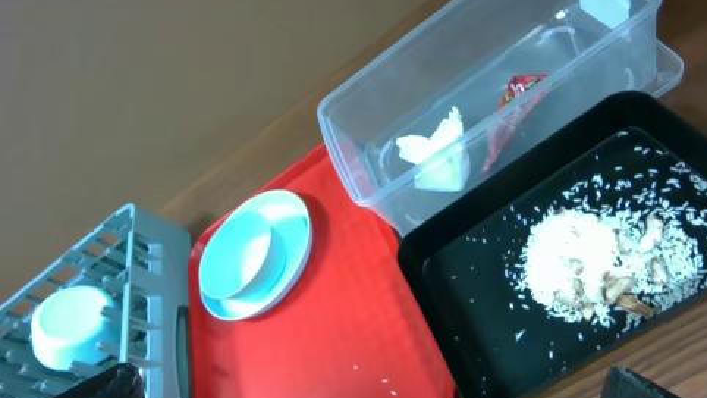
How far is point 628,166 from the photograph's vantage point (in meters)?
0.419

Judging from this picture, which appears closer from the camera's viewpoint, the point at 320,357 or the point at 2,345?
the point at 320,357

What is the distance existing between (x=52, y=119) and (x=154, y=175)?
0.168 m

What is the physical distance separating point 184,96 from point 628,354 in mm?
666

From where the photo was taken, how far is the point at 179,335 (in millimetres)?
593

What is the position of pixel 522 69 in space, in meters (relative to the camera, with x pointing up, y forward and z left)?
(0.148, 0.544, -0.195)

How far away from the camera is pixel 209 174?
2.690ft

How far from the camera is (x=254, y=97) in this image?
30.25 inches

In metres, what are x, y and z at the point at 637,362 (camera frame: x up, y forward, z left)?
(-0.120, 0.338, -0.210)

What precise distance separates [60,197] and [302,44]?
47.4cm

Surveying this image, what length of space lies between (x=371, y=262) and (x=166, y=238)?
1.066 feet

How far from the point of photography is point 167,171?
0.818 m

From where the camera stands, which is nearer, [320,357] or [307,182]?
[320,357]

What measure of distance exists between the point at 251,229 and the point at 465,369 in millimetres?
328

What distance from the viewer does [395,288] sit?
489 millimetres

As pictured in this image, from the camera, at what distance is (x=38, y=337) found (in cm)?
60.9

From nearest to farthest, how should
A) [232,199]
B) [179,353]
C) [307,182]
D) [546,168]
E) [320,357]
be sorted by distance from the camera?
[546,168] → [320,357] → [179,353] → [307,182] → [232,199]

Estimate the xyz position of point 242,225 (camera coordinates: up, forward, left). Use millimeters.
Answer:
(-34, 620, 142)

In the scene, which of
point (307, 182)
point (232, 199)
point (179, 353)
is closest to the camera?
point (179, 353)

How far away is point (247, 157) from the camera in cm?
78.0

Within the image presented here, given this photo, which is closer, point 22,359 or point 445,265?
point 445,265

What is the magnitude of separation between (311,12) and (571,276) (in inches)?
20.35

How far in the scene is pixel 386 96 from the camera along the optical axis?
0.567m
